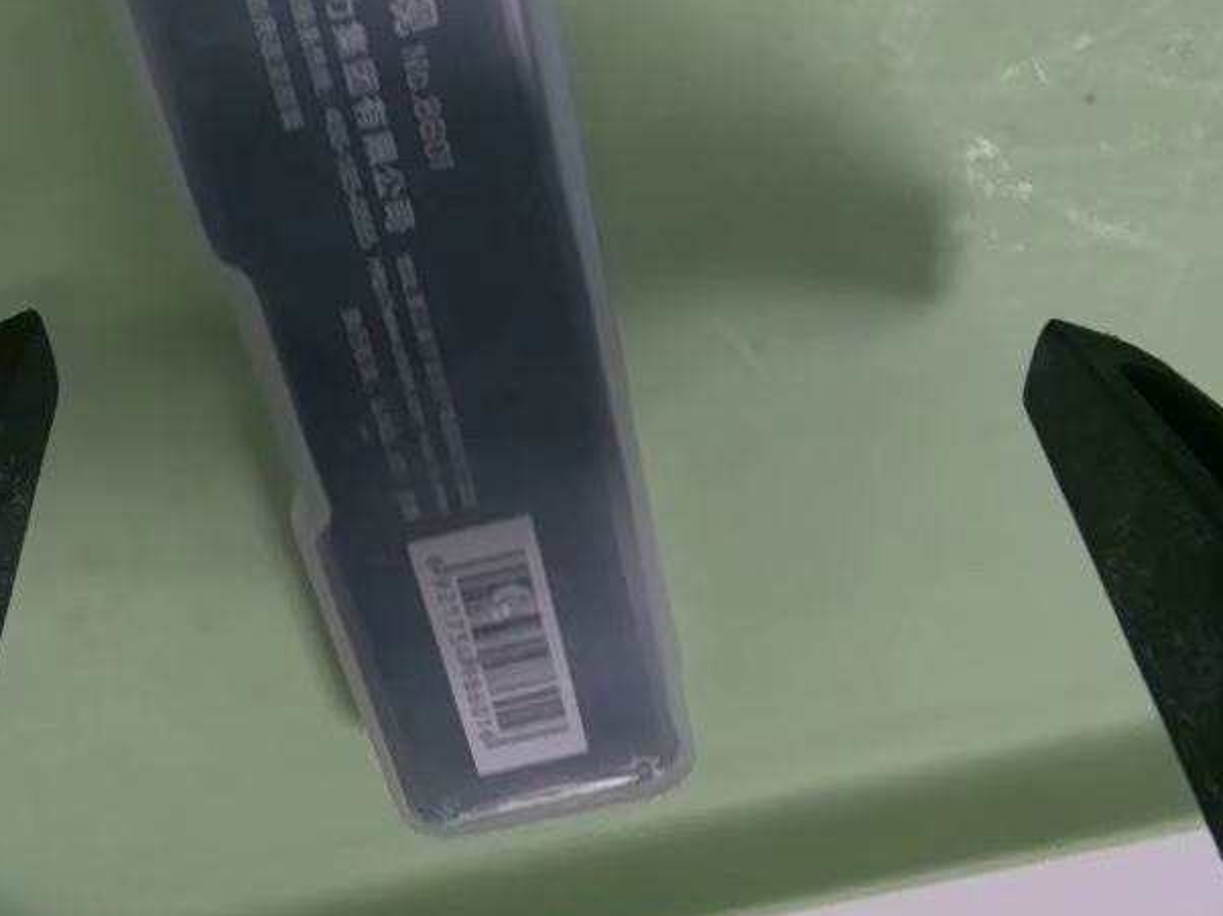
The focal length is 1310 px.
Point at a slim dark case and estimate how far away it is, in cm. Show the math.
Position in the image: (405, 338)
Edge pixels: (217, 265), (588, 194)
Apparent size = sqrt((588 - 217)^2 + (265 - 194)^2) = 378 px
Physical size ≈ 3.4 cm
Depth = focal length * physical size / apparent size = 1310 * 3.4 / 378 = 11.8 cm
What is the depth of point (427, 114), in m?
0.111
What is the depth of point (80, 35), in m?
0.120
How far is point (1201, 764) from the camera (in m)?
0.098
